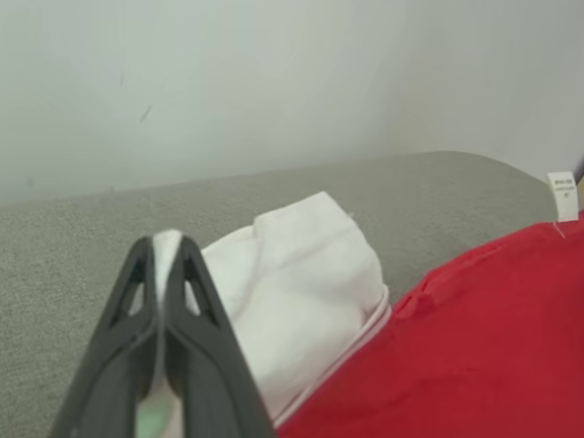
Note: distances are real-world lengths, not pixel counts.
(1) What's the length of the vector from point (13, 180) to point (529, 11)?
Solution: 85.6 cm.
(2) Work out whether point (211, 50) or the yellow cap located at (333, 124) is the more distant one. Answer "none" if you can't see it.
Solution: none
